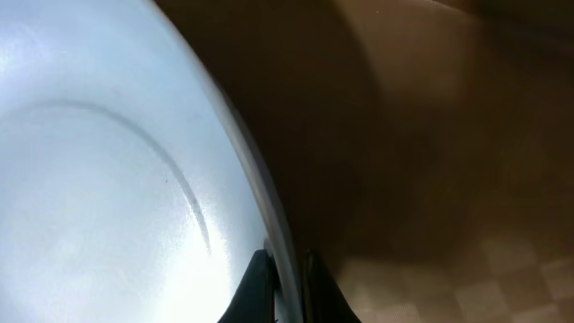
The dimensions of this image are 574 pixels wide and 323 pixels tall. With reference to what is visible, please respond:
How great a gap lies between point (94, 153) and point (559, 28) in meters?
0.152

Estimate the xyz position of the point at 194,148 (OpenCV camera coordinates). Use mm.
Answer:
(-31, -5, 108)

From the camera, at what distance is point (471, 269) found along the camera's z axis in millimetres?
96

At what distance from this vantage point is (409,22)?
9.1cm

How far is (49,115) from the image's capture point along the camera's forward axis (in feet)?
0.395

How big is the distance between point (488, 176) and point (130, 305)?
0.430 feet

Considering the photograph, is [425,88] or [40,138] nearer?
[425,88]

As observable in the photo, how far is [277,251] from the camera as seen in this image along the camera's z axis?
0.292 feet

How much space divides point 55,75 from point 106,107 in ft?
0.079

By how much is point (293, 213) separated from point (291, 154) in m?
0.020

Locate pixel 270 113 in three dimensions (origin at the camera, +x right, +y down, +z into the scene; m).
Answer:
(-0.005, -0.015, 0.103)

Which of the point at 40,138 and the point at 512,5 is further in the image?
the point at 40,138

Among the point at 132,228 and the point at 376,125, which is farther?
the point at 132,228

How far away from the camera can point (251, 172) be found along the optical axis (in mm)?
105

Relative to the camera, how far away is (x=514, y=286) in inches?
3.69

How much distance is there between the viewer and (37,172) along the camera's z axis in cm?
12.4

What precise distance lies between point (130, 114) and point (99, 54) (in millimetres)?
23

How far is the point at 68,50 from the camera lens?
114 mm

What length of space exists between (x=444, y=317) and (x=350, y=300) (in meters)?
0.029

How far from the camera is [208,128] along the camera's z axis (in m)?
0.106

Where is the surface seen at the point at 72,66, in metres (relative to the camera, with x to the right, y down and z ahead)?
(-0.077, -0.034, 0.115)
